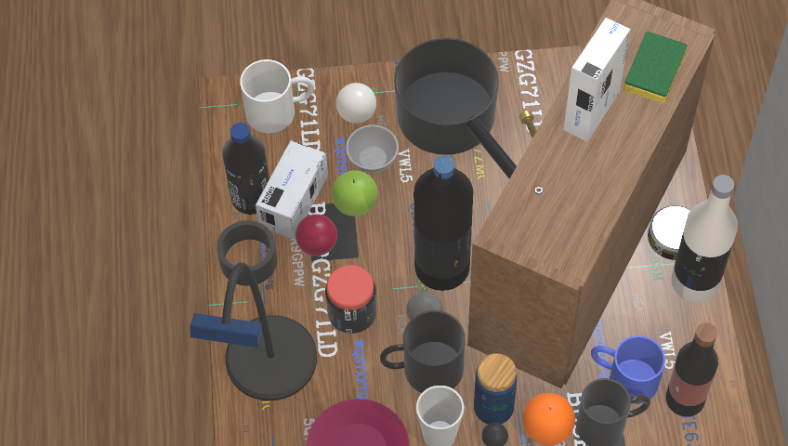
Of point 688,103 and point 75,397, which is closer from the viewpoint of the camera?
point 688,103

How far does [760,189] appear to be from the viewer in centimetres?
328.3

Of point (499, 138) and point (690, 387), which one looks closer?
point (690, 387)

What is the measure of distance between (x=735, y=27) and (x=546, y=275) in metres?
1.52

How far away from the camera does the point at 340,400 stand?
8.720 feet

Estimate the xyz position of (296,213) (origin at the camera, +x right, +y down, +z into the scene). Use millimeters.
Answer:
(-154, -15, 2754)

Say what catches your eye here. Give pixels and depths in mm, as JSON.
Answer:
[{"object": "jar", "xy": [495, 388], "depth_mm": 2516}, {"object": "mug", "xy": [635, 364], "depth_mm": 2674}]

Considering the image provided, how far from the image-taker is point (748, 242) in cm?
341.9

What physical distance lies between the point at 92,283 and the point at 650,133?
4.513ft

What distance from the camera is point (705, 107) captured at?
3.62 meters

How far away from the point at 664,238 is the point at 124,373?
1151mm

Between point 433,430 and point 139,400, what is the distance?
3.150ft

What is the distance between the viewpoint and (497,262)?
2422mm

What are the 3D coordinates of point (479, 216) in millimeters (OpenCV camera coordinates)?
(139, -11, 2812)

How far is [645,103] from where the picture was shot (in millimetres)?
2522

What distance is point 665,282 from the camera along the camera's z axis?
274.7cm

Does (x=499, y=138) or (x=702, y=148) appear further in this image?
(x=702, y=148)

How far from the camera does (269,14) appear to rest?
3760 mm
